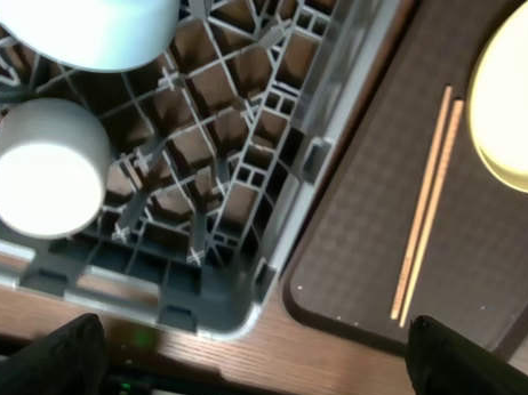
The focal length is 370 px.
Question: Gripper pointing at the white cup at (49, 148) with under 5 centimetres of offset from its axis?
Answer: No.

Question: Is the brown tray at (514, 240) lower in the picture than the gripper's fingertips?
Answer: No.

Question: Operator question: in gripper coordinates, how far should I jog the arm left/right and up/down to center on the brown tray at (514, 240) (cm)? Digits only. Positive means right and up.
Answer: (+28.0, -13.3)

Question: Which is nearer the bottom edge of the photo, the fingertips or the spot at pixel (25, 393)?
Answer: The spot at pixel (25, 393).

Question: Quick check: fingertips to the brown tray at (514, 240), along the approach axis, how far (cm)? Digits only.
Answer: 26.6

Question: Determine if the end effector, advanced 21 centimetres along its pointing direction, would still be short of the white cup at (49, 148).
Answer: No.

